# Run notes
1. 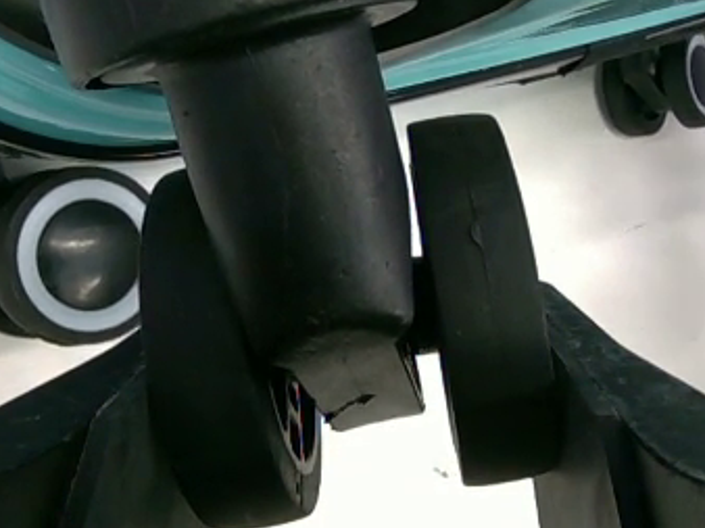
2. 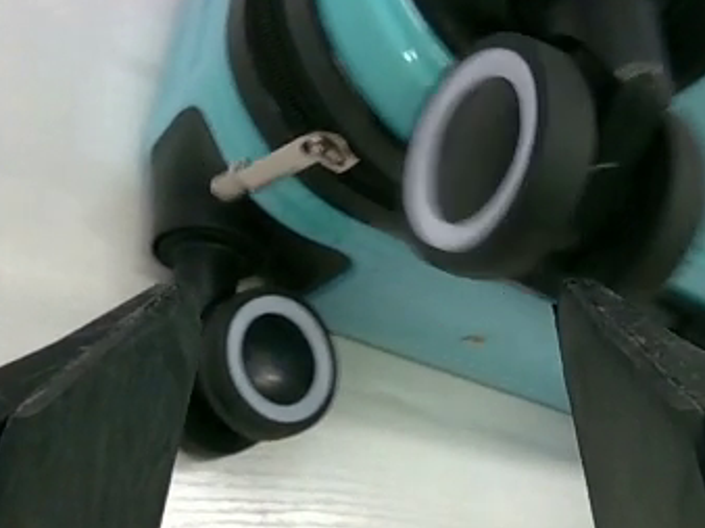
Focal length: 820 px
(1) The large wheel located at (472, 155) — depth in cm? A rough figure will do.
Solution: 18
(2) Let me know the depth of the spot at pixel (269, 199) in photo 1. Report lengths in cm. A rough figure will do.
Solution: 8
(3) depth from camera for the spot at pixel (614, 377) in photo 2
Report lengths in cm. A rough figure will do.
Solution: 11
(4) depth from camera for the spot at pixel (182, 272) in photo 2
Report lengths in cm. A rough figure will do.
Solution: 30
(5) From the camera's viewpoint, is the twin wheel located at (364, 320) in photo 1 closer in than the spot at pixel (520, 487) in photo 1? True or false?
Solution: True.
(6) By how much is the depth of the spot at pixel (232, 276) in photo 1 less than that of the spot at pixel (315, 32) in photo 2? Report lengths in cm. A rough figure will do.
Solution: 14
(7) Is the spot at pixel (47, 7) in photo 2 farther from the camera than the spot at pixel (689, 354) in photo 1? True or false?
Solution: False.
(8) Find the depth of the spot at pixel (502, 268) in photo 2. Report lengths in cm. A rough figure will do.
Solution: 17
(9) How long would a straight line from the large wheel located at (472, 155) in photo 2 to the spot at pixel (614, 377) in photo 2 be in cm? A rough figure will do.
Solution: 8
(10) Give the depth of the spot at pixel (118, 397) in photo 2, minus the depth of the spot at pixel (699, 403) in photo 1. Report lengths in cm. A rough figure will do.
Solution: 3
